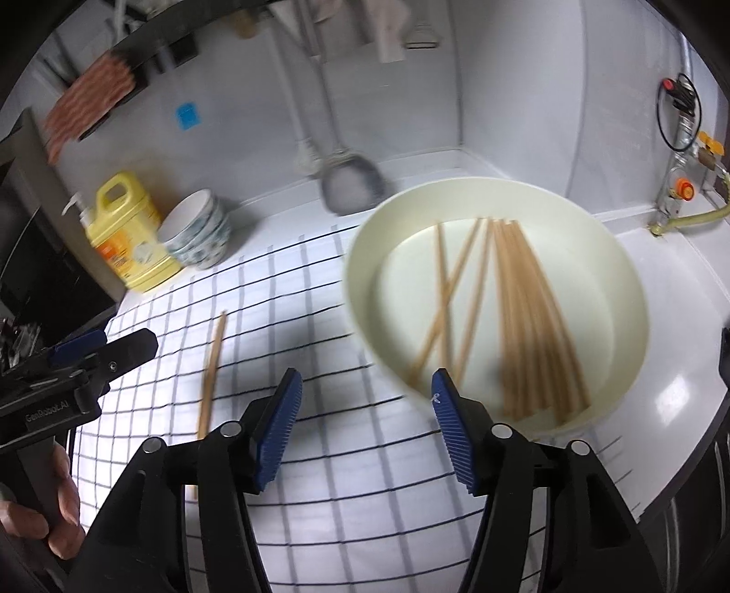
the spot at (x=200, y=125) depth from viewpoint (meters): 0.311
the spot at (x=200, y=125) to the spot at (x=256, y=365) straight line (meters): 0.378
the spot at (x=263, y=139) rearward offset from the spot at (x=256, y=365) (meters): 0.084
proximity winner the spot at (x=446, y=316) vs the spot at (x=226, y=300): spot at (x=446, y=316)
